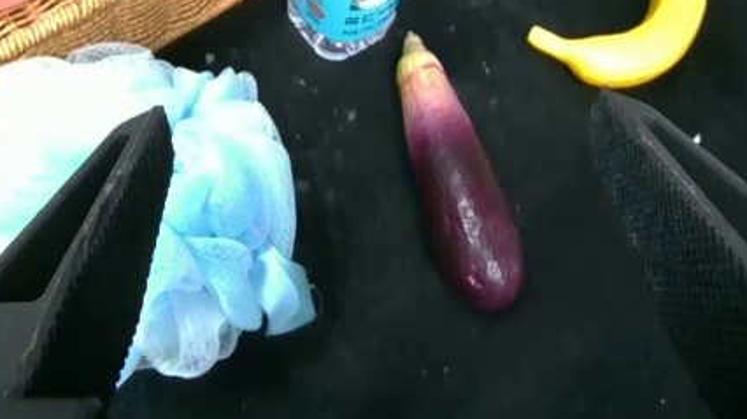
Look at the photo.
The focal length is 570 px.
Judging by the image, how wide do you think the eggplant @ (476, 237) is in cm? Round it.
4cm

Distance from camera: which is greater, the banana @ (616, 60) or the eggplant @ (476, 237)?
The banana

What would a ruler say the eggplant @ (476, 237) is, lengthwise in cm? Round it.
16cm

What's the 3D distance the eggplant @ (476, 237) to the banana @ (616, 60) in cm? Round it.
17cm

